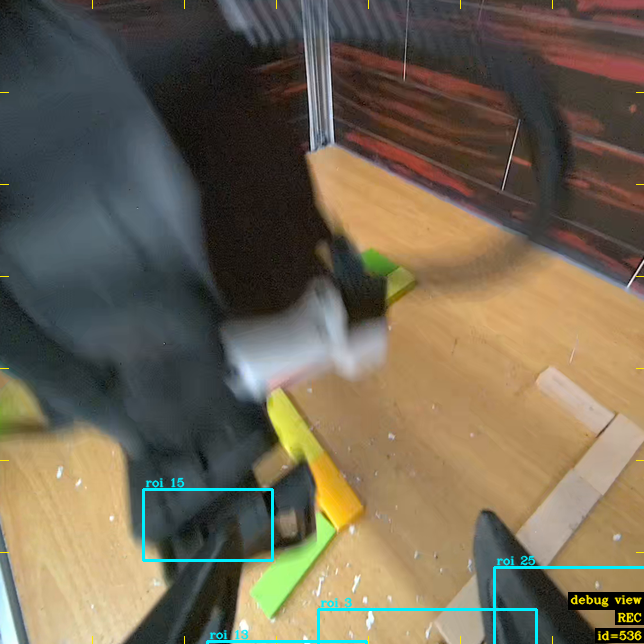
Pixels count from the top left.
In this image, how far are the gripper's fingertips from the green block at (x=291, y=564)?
26.5 centimeters
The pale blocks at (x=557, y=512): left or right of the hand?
right
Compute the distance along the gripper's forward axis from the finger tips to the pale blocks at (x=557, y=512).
16.1 centimeters
